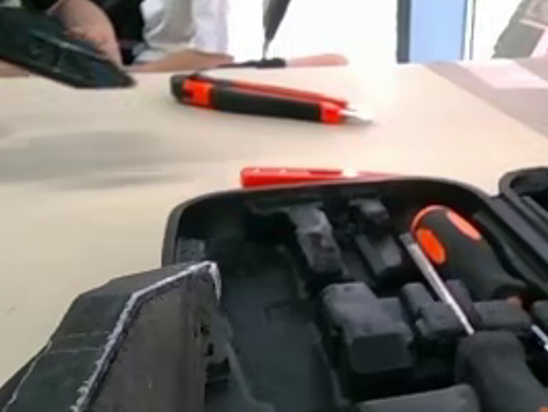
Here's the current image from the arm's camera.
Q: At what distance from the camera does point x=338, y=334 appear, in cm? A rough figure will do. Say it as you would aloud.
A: Twenty-seven centimetres
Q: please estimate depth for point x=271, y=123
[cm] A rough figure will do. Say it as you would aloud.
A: Fifty-nine centimetres
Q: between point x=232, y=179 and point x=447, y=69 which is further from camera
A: Point x=447, y=69
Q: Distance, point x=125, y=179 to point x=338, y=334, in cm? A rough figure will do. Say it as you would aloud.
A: Twenty-four centimetres
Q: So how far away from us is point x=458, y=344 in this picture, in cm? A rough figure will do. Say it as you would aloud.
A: Twenty-five centimetres
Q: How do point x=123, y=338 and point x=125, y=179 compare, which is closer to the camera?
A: Point x=123, y=338
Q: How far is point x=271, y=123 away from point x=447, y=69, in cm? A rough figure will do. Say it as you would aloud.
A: Twenty-four centimetres
